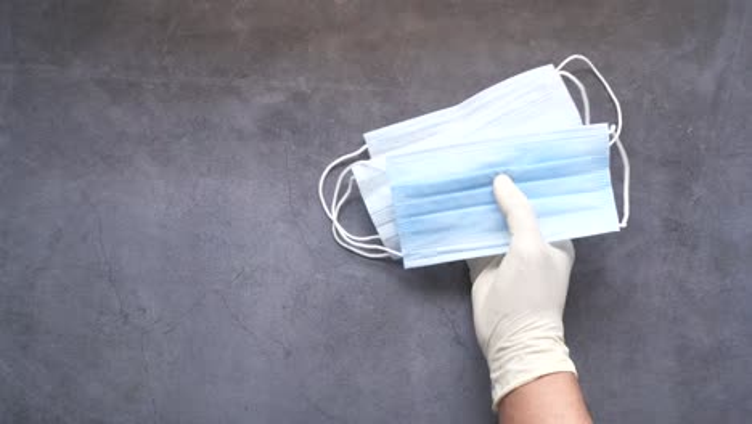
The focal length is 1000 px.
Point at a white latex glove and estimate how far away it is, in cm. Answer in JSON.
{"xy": [521, 299], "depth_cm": 79.4}
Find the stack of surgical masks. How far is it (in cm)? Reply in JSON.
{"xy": [463, 171], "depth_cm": 79.5}
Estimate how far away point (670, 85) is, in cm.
85.5
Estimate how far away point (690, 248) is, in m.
0.84
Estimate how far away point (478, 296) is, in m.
0.81
